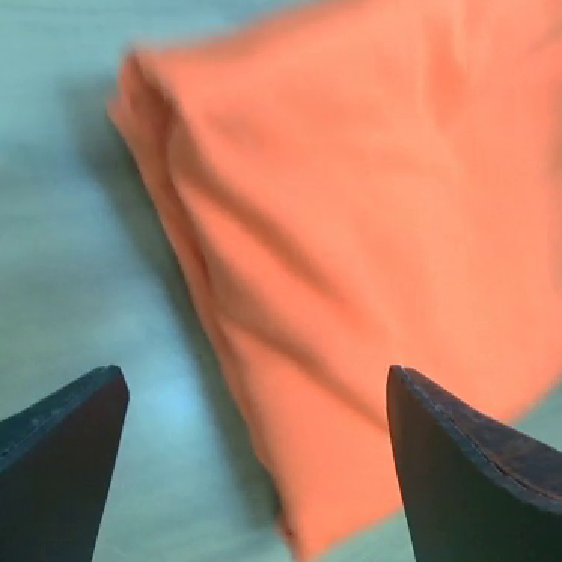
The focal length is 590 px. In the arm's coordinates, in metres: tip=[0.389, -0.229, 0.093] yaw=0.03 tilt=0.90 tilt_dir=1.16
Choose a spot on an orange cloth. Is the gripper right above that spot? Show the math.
Orange cloth: at (380, 169)
Where the gripper would land: (163, 339)
Offset right in the picture ≈ 0.076 m
Offset up in the picture ≈ 0.062 m
Picture right, in the arm's axes = (cos(yaw), sin(yaw)) = (cos(0.03), sin(0.03)) = (1.000, 0.030)
Picture up, in the arm's axes = (-sin(yaw), cos(yaw)) = (-0.030, 1.000)
Move = offset right × picture right + offset up × picture up = 0.076 × (1.000, 0.030) + 0.062 × (-0.030, 1.000) = (0.074, 0.064) m
Goal = tip + move = (0.389, -0.229) + (0.074, 0.064) = (0.463, -0.165) m
Length of the move = √(0.074² + 0.064²) = 0.098 m
Lined up (within 0.02 m)? 0.098 ≥ 0.02, so no
